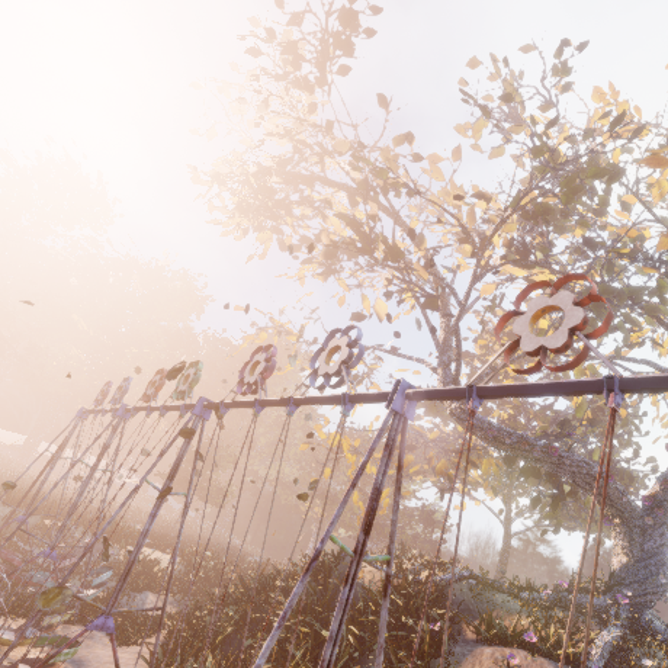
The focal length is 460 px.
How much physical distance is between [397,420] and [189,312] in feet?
256

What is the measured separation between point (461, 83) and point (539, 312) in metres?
14.2

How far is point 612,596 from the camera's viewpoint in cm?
1498

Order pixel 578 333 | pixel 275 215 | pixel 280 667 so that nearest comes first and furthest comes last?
pixel 578 333, pixel 280 667, pixel 275 215

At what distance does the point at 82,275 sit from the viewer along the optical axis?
68.9 metres

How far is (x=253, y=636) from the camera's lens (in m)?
13.7

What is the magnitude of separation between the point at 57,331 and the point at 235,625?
60.8 metres

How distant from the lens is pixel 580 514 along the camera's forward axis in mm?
36215

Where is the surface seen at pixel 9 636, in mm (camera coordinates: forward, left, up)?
(11083, 7759, -7300)

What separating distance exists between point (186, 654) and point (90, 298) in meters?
66.5

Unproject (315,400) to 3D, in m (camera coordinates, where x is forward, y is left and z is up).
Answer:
(7.07, 0.26, -1.03)

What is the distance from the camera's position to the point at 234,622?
14.0 metres

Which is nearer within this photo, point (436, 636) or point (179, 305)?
point (436, 636)

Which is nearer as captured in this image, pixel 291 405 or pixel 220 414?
pixel 291 405

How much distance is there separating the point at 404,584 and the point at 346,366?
9.55 metres

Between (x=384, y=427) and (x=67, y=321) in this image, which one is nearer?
(x=384, y=427)

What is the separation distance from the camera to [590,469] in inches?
659

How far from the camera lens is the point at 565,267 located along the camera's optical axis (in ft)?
85.3

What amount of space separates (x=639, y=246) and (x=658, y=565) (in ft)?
36.1

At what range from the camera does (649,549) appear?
50.6 feet

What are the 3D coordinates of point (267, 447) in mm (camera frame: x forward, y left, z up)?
(59510, 8368, -14881)

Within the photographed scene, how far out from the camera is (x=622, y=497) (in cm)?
1642

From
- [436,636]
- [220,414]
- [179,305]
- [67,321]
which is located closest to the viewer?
[220,414]
